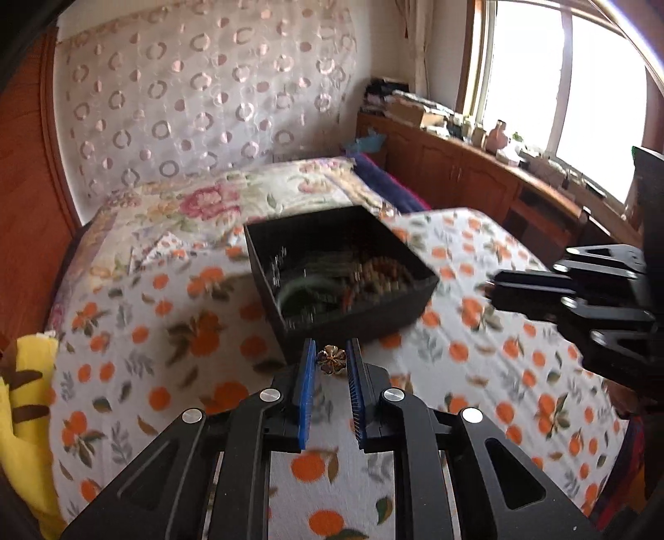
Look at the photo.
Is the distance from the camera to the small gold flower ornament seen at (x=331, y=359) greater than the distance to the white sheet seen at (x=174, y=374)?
no
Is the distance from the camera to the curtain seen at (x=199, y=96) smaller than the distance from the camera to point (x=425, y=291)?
no
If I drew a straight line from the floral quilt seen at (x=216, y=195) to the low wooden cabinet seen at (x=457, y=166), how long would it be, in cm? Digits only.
130.9
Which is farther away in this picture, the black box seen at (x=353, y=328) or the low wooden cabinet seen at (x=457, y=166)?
low wooden cabinet
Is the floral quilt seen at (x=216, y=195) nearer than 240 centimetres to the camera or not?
yes
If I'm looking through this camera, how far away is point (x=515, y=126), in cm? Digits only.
107.6
